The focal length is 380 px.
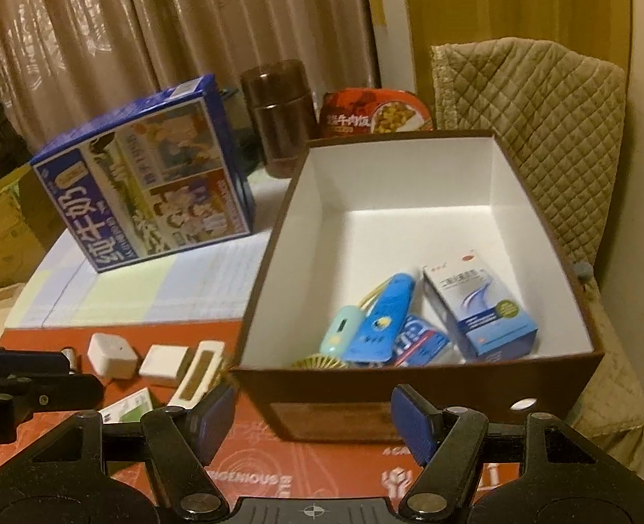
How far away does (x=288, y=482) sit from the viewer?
280 mm

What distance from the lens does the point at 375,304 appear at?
0.38 m

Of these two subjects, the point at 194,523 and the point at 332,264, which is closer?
the point at 194,523

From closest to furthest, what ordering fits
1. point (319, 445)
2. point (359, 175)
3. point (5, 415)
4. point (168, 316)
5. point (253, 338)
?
point (5, 415) → point (253, 338) → point (319, 445) → point (168, 316) → point (359, 175)

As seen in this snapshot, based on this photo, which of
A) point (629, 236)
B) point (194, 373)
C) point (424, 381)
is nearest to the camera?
point (424, 381)

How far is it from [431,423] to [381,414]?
171mm

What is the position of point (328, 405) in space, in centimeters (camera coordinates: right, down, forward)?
(0.5, 9.8, 25.2)

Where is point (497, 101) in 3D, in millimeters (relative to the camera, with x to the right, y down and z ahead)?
(316, -298, 609)

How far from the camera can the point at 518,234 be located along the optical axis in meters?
0.38

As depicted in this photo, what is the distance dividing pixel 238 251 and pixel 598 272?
0.92 m

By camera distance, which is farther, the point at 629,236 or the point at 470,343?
the point at 629,236

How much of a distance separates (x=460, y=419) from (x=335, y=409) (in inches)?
7.13

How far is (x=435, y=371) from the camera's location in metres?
0.21

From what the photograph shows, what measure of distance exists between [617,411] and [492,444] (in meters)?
0.71

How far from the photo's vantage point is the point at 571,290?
24.1cm

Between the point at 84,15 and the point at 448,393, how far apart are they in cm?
185.2

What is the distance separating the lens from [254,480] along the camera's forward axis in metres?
0.28

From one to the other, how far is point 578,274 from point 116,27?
1808 millimetres

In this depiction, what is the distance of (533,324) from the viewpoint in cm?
30.3

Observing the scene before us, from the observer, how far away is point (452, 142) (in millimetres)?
458

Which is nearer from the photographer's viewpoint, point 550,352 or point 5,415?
point 5,415

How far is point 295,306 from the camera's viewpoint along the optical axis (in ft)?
1.25

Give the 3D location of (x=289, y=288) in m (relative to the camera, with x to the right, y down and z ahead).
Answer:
(-0.031, 0.025, 0.371)
